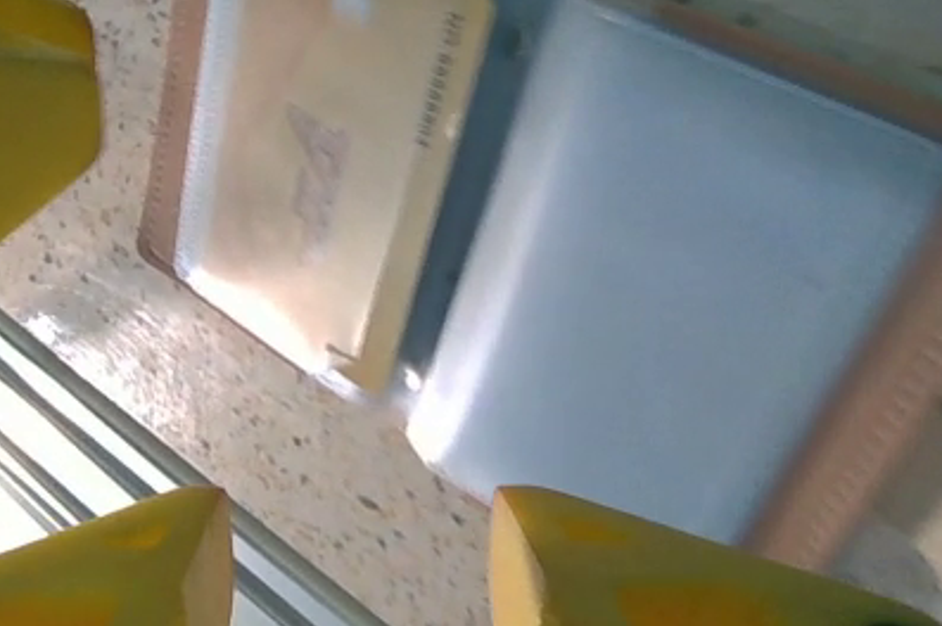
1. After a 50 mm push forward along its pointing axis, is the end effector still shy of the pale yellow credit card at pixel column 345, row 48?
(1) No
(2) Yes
2
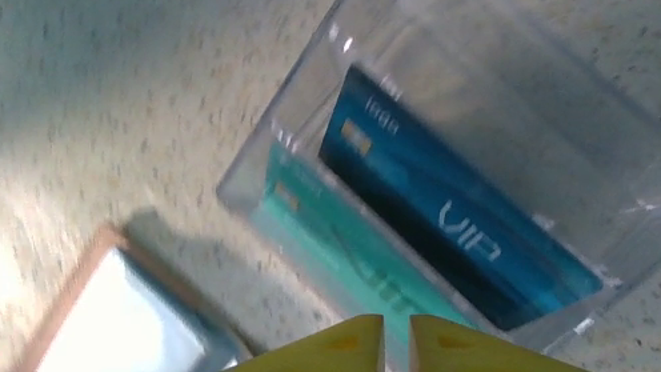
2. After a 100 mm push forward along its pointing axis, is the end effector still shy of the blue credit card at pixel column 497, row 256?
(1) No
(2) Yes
1
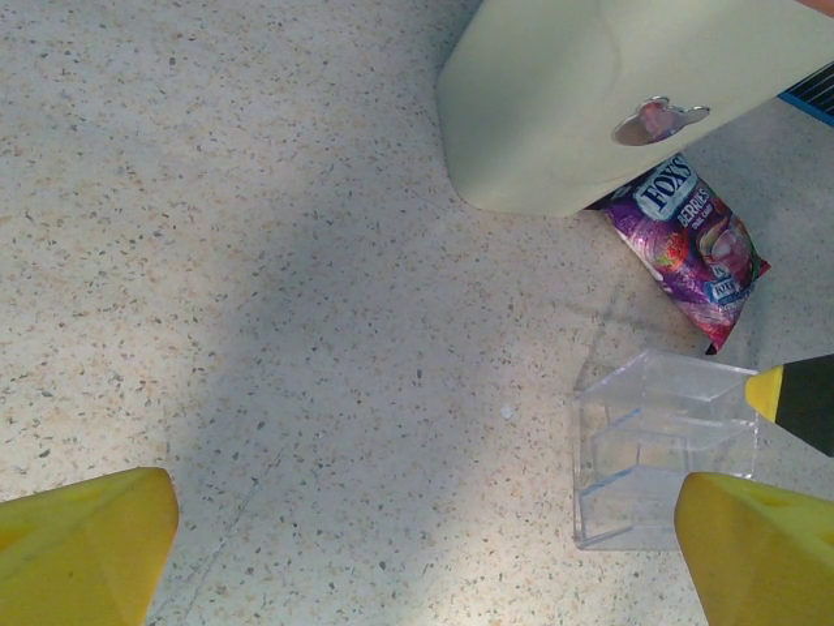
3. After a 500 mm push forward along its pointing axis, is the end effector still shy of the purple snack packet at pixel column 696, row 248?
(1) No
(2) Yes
1
